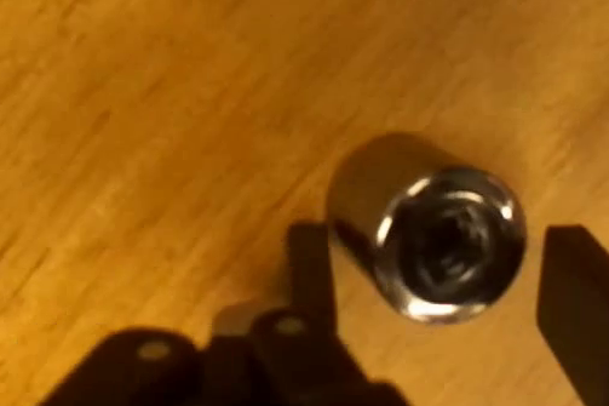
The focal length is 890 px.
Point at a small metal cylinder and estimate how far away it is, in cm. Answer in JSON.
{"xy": [426, 217], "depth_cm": 15.0}
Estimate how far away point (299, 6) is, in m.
0.153
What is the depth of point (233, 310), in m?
0.164
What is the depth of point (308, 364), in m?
0.116
